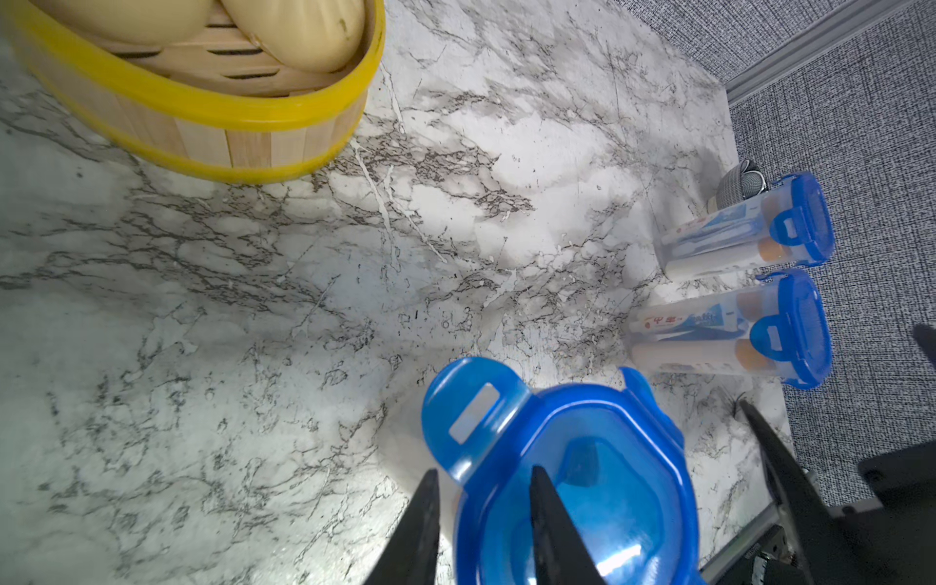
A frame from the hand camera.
Input: Where does the blue clip lid at column 612, row 486 sit laterally compared with the fingertips?
A: 41 millimetres to the left B: 41 millimetres to the right
Output: B
